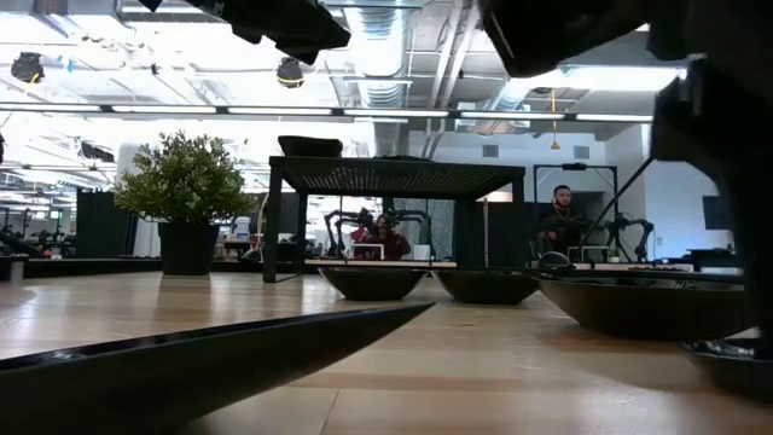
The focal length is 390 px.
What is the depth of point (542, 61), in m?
0.136
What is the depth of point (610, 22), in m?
0.122
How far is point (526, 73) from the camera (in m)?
0.140
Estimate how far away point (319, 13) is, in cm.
29.3
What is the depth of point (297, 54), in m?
0.390
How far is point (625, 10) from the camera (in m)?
0.118
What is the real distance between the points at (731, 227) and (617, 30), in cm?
6.9
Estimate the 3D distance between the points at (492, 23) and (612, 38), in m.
0.045
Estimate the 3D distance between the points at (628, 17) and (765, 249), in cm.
7.6
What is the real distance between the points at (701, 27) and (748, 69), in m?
0.011
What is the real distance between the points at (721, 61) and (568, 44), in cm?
6.2
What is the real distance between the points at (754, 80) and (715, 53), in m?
0.008
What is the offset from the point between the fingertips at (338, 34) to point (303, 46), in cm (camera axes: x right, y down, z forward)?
-3.3, -0.2, 2.7
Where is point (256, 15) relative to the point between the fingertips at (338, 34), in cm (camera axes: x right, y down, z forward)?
-6.1, -1.0, -0.9
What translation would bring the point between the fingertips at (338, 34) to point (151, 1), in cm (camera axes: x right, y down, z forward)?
-18.5, -6.1, 6.5
